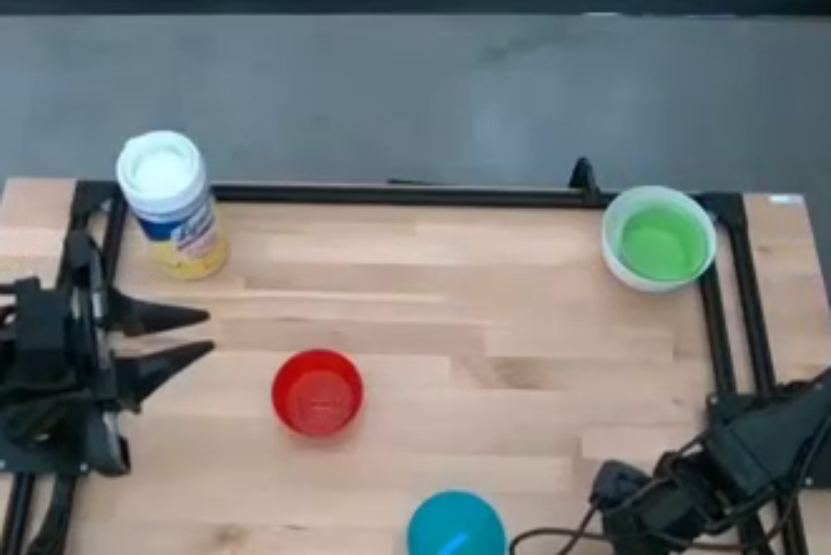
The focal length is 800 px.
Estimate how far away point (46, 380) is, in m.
0.550
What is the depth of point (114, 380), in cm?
56.0
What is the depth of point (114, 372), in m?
0.563
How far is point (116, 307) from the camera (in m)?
0.584
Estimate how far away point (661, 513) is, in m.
0.729
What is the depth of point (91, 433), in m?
0.546
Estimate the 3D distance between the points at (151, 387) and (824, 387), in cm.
56.6
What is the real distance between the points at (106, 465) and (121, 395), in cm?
5.1
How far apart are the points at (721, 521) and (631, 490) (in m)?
0.129
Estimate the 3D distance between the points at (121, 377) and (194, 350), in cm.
5.5
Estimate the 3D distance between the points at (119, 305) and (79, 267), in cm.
4.0
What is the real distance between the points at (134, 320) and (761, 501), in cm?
55.5
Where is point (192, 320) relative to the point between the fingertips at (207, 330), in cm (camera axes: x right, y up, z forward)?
-1.2, 0.8, 0.1
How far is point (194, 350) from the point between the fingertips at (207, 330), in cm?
2.0
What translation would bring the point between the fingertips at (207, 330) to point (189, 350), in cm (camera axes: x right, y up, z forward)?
-1.0, -1.5, -1.3
